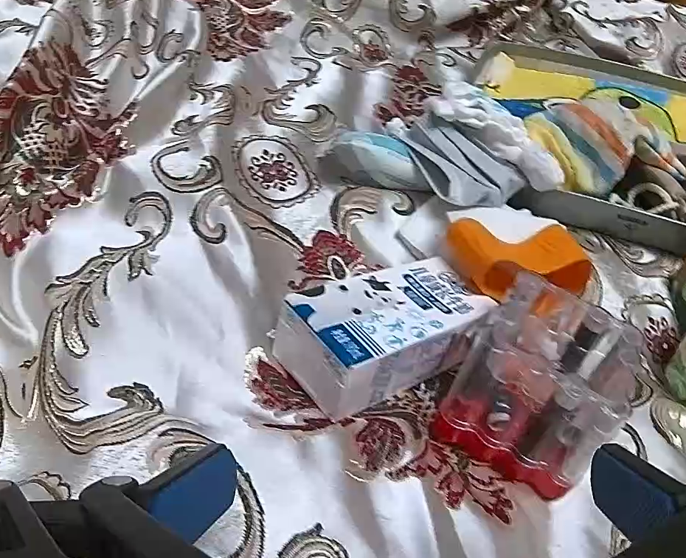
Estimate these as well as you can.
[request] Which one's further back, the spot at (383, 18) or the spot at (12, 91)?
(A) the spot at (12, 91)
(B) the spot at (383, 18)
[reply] B
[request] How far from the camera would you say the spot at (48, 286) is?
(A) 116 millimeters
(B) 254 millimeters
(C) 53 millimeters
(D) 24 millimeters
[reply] B
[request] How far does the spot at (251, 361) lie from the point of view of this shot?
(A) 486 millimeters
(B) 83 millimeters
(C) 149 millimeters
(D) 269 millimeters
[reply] D
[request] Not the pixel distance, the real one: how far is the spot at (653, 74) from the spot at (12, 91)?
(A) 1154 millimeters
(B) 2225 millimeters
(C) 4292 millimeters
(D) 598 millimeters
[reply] D
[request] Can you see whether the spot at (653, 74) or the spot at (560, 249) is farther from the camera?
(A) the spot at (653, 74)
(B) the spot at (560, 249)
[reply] A
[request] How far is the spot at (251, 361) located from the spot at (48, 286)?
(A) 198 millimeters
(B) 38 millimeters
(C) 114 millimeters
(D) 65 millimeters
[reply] C
